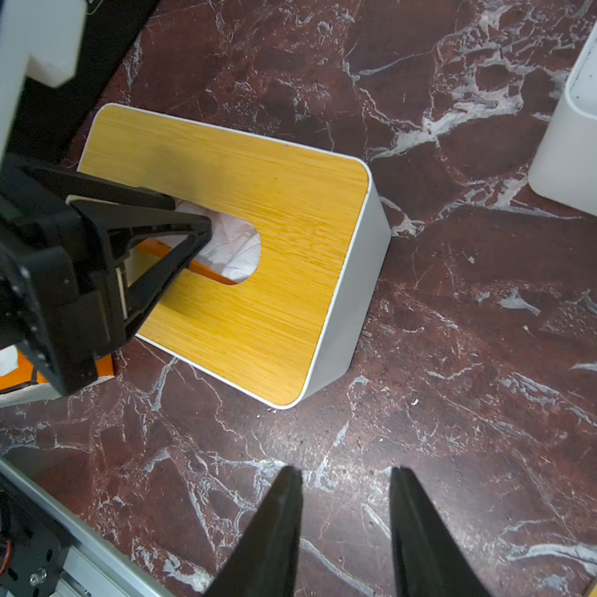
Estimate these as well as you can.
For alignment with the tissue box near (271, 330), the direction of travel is left.
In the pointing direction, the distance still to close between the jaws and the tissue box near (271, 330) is 9.0 centimeters.
